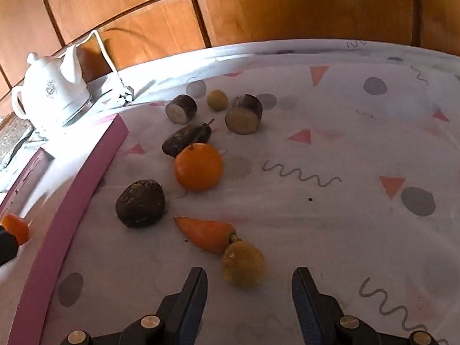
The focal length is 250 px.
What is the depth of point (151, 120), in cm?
30.2
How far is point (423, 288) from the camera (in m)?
0.120
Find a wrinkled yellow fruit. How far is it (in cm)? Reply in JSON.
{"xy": [243, 262], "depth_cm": 13.6}
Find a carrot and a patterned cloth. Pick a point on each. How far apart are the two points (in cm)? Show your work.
Carrot: pixel (207, 233), depth ≈ 16.0 cm
Patterned cloth: pixel (420, 186), depth ≈ 16.8 cm
Gap in the image plane ≈ 16.6 cm
Depth gap = 16.8 − 16.0 = 0.8 cm
Distance = √(gap in the image plane² + depth gap²) = √(16.6² + 0.8²) = 16.6 cm
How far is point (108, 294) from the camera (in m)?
0.153
